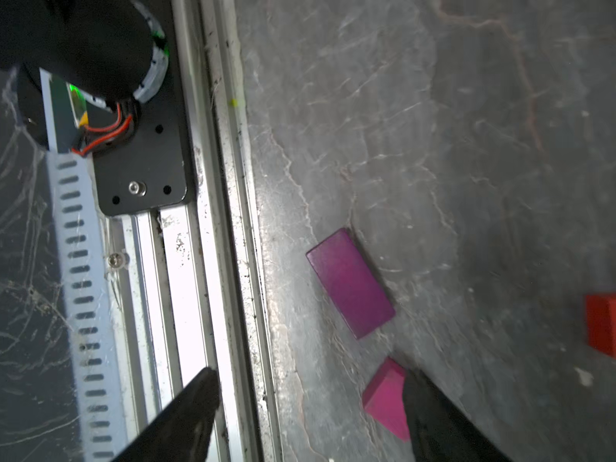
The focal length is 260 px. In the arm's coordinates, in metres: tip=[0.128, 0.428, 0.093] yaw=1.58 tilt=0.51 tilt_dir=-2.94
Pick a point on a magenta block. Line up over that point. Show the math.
Magenta block: pixel (383, 393)
Where the gripper would land: (331, 316)
Gap right in the image: about 0.033 m
Gap up in the image: about -0.038 m
Image right, in the arm's axes = (cos(yaw), sin(yaw)) = (cos(1.58), sin(1.58)) = (-0.009, 1.000)
Image up, in the arm's axes = (-sin(yaw), cos(yaw)) = (-1.000, -0.009)
Move = gap right * image right + gap up * image up = 0.033 * (-0.009, 1.000) + (-0.038) * (-1.000, -0.009) = (0.038, 0.033) m
Target = tip + move = (0.128, 0.428) + (0.038, 0.033) = (0.166, 0.461) m
Length of the move = sqrt(0.038^2 + 0.033^2) = 0.050 m
Already lined up (within 0.02 m)? 0.050 >= 0.02, so no
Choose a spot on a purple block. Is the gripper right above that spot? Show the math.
Purple block: pixel (355, 291)
Where the gripper would land: (331, 316)
Gap right in the image: about 0.015 m
Gap up in the image: about 0.019 m
Image right, in the arm's axes = (cos(yaw), sin(yaw)) = (cos(1.58), sin(1.58)) = (-0.009, 1.000)
Image up, in the arm's axes = (-sin(yaw), cos(yaw)) = (-1.000, -0.009)
Move = gap right * image right + gap up * image up = 0.015 * (-0.009, 1.000) + 0.019 * (-1.000, -0.009) = (-0.019, 0.015) m
Target = tip + move = (0.128, 0.428) + (-0.019, 0.015) = (0.109, 0.443) m
Length of the move = sqrt((-0.019)^2 + 0.015^2) = 0.024 m
Lined up (within 0.02 m)? 0.024 >= 0.02, so no
